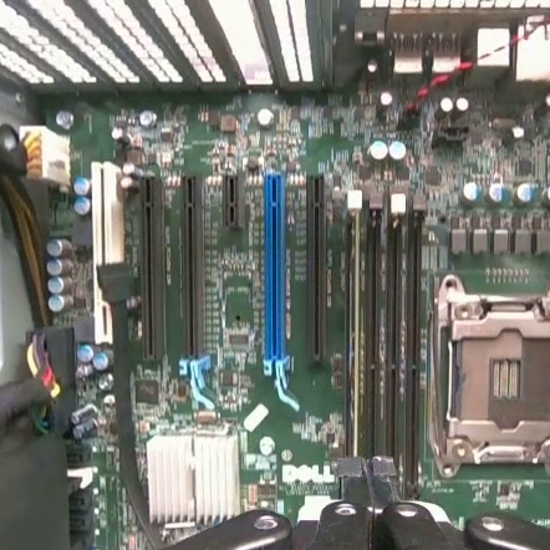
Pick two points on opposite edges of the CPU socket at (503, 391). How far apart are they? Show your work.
Real span ≈ 8.3 cm
Edges: (503, 296), (503, 462)
Span in pixels = 462 - 296 = 166 px
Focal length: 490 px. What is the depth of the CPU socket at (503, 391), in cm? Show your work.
Depth = focal length · real span / span in pixels = 490 · 8.3 / 166 = 24.5 cm
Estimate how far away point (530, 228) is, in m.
0.243
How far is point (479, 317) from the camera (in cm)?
24.3
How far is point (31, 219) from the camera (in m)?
0.229
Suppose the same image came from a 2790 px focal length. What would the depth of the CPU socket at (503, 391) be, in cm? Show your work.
Depth = focal length · real span / span in pixels = 2790 · 8.3 / 166 = 139.5 cm
